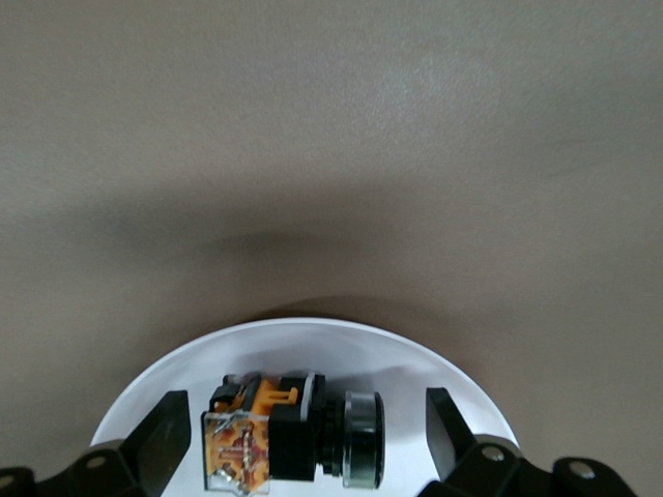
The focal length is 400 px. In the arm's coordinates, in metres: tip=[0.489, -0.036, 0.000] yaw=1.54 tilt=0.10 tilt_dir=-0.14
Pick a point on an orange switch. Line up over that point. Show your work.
Orange switch: at (295, 436)
Going straight down, the gripper lands at: (307, 395)
Error right in the picture ≈ -0.003 m
Error up in the picture ≈ -0.004 m
Picture right, in the arm's axes = (cos(yaw), sin(yaw)) = (cos(1.54), sin(1.54)) = (0.031, 1.000)
Picture up, in the arm's axes = (-sin(yaw), cos(yaw)) = (-1.000, 0.031)
Move = error right × picture right + error up × picture up = -0.003 × (0.031, 1.000) + (-0.004) × (-1.000, 0.031) = (0.004, -0.003) m
New position = tip + move = (0.489, -0.036) + (0.004, -0.003) = (0.493, -0.039) m
Distance to move = √(0.004² + (-0.003)²) = 0.005 m
Lined up before moving (within 0.02 m)? 0.005 < 0.02, so yes
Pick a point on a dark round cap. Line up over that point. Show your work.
Dark round cap: at (363, 440)
Going straight down, the gripper lands at: (307, 395)
Error right in the picture ≈ 0.021 m
Error up in the picture ≈ -0.006 m
Picture right, in the arm's axes = (cos(yaw), sin(yaw)) = (cos(1.54), sin(1.54)) = (0.031, 1.000)
Picture up, in the arm's axes = (-sin(yaw), cos(yaw)) = (-1.000, 0.031)
Move = error right × picture right + error up × picture up = 0.021 × (0.031, 1.000) + (-0.006) × (-1.000, 0.031) = (0.007, 0.021) m
New position = tip + move = (0.489, -0.036) + (0.007, 0.021) = (0.496, -0.015) m
Distance to move = √(0.007² + 0.021²) = 0.022 m
Lined up before moving (within 0.02 m)? 0.022 ≥ 0.02, so no
